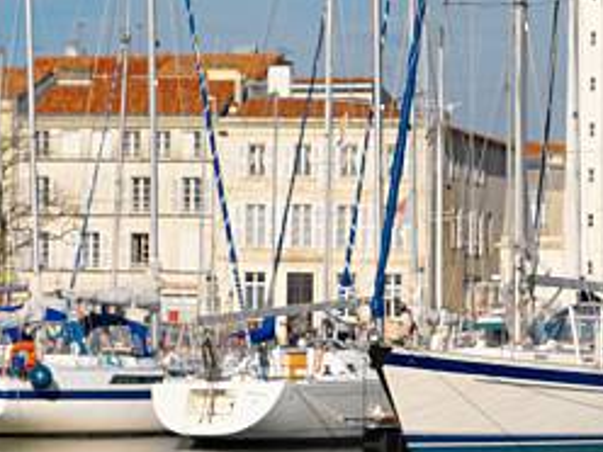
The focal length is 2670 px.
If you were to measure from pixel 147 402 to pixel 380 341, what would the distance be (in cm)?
672

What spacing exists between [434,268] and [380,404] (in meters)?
19.1

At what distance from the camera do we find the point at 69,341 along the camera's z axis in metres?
47.8

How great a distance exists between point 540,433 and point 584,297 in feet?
14.4

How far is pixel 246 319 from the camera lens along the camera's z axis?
42.5 meters

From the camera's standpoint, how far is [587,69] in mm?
71251

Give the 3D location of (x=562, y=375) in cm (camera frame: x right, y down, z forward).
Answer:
(383, 219, 3902)

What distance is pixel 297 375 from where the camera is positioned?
4327 cm

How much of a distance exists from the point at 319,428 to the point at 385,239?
5812 millimetres

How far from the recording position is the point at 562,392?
39009 millimetres

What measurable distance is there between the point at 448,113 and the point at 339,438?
23191 mm

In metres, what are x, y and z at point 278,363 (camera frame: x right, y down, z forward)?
(-0.38, 2.27, 44.10)

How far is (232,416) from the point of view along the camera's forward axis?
137 ft

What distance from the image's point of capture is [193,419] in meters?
41.7

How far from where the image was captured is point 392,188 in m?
39.3

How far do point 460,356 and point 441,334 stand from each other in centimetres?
390

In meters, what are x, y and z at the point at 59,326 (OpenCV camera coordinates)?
(-4.41, 1.84, 48.92)

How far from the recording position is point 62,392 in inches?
1729
